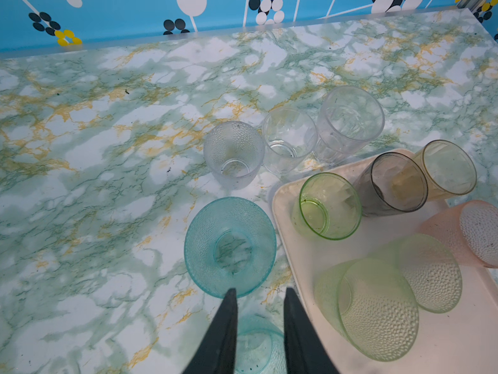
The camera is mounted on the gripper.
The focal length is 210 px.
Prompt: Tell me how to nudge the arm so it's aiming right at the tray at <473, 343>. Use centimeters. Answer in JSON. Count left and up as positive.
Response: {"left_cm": -28.0, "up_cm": -22.0}

